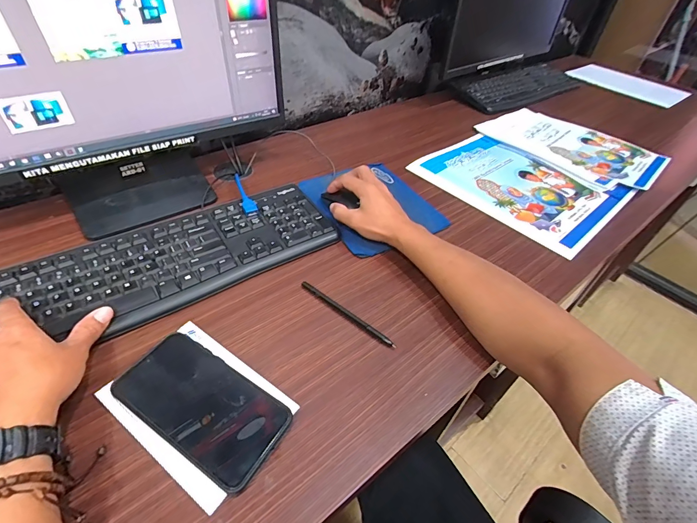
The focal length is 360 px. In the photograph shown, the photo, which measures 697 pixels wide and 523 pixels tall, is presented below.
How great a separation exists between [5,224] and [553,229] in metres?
0.832

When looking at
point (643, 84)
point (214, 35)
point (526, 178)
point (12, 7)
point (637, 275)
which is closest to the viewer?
point (12, 7)

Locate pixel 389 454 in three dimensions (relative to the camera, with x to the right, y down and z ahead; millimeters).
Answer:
(37, 176, 326)

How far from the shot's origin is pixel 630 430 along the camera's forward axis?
26.0 centimetres

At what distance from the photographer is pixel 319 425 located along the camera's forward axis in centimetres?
33.7

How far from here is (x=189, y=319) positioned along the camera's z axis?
0.404m

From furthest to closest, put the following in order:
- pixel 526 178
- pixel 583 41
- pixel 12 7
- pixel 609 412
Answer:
pixel 583 41 → pixel 526 178 → pixel 12 7 → pixel 609 412

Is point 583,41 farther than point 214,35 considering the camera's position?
Yes

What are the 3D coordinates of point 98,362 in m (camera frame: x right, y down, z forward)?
(-0.257, 0.104, 0.365)

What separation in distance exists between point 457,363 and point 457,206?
1.020 ft

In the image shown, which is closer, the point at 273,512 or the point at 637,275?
the point at 273,512

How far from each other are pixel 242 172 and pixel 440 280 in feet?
1.355

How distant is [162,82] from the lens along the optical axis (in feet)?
1.595

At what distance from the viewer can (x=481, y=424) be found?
44.35 inches

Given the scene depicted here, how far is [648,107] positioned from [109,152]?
1.558 meters

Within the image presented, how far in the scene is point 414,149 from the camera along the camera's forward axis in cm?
80.0

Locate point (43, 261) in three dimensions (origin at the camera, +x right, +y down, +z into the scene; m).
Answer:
(-0.371, 0.000, 0.433)

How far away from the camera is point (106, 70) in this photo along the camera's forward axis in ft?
1.453

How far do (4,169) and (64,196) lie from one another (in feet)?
0.394

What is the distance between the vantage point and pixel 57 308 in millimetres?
385

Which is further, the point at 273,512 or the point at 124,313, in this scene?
the point at 124,313

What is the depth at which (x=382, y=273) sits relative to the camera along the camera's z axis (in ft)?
1.575

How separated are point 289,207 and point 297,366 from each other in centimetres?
25.4
